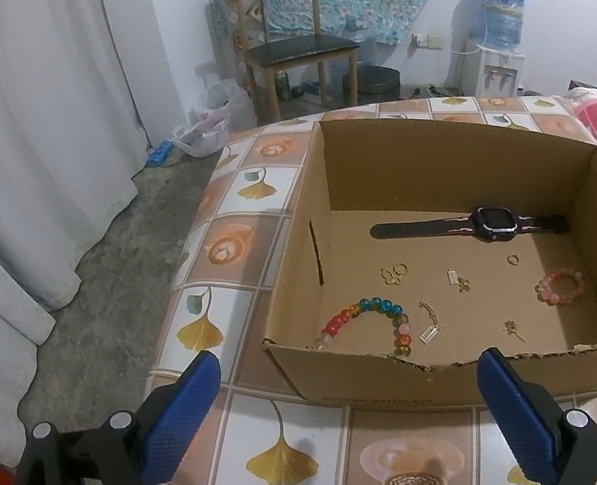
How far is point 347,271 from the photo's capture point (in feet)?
0.994

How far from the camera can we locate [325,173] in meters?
0.316

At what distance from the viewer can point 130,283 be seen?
0.981 meters

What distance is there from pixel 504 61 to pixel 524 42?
0.898ft

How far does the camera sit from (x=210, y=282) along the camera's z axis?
1.045 feet

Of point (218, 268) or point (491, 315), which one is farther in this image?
point (218, 268)

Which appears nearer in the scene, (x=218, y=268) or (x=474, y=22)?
(x=218, y=268)

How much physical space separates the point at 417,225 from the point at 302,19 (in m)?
1.668

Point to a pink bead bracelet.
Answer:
(560, 286)

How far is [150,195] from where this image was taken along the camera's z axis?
1293 mm

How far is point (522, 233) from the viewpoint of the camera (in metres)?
0.290

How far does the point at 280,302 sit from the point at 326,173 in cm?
18.3

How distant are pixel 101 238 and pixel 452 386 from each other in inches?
52.48

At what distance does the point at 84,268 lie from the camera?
107.6 cm

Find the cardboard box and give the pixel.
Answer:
(374, 377)

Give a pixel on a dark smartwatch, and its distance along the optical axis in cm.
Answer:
(474, 224), 30.1 cm

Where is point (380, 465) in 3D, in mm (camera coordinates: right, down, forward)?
(52, 156, 182)

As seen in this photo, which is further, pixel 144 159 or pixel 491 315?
pixel 144 159

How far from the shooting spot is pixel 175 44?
122.6 centimetres

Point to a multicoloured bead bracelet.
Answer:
(368, 322)

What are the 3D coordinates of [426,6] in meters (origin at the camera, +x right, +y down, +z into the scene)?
(0.607, -1.278, 1.282)

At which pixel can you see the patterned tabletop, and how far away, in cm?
(295,456), 19.8 cm
